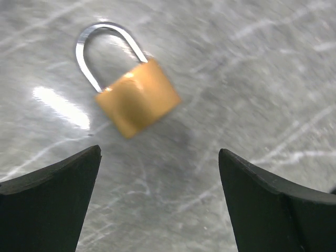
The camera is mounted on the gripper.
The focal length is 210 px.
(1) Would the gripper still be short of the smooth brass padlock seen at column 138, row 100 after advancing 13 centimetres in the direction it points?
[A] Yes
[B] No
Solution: [B]
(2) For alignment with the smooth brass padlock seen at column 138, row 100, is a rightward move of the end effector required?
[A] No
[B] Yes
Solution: [A]
